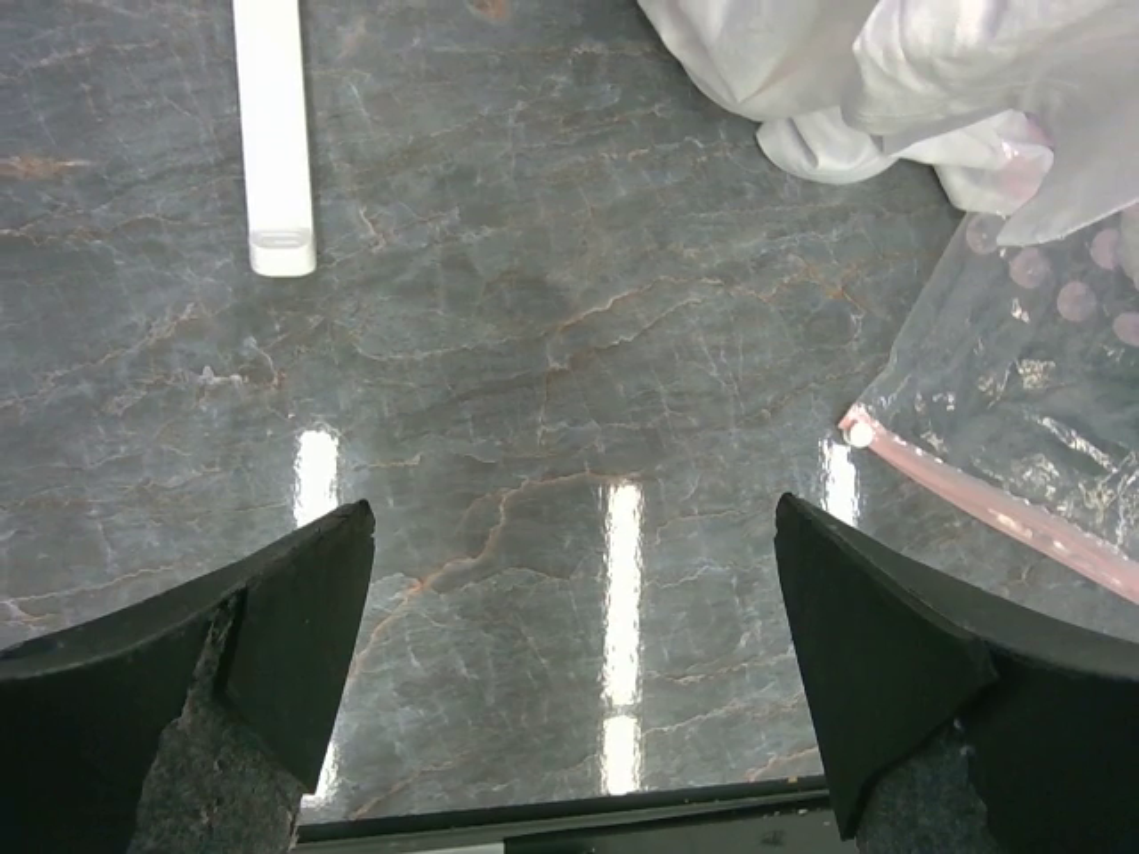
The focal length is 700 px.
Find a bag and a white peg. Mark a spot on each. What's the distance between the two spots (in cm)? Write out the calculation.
Bag: pixel (1052, 392), depth ≈ 47.0 cm
White peg: pixel (273, 134), depth ≈ 33.3 cm
Difference across the image ≈ 48.4 cm
Depth difference = 47.0 - 33.3 = 13.7 cm
Straight-line distance = √(difference across the image² + depth difference²) = √(48.4² + 13.7²) = 50.3 cm
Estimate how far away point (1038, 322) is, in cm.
46.8
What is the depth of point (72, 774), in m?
0.062
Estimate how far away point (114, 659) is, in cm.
6.8
